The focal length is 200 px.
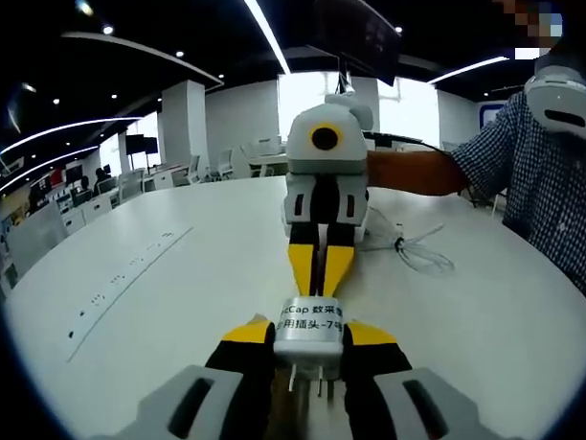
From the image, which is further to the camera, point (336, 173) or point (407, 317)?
point (336, 173)

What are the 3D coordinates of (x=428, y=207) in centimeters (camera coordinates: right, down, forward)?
(26.5, -2.7, 33.3)

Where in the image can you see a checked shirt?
[538, 173]

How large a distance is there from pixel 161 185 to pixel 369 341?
317.8cm

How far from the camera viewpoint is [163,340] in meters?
0.114

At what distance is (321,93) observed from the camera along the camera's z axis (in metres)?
3.970

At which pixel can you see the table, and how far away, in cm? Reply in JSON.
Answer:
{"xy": [174, 278], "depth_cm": 19.3}

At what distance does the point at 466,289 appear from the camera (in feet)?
0.425

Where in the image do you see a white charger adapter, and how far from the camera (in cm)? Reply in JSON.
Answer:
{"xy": [308, 318], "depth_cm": 9.3}

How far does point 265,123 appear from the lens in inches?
173.95

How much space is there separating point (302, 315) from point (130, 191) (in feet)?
9.065

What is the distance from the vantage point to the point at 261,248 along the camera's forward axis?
0.244m

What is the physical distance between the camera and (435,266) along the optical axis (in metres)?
0.171

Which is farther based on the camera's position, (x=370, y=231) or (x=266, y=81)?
(x=266, y=81)

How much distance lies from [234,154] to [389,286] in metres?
4.900

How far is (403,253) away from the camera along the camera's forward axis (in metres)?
0.204

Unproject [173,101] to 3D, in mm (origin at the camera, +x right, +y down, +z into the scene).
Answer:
(-2523, -2492, 3154)

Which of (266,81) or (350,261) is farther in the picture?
(266,81)

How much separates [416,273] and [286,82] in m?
5.047

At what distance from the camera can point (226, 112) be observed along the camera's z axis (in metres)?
4.407
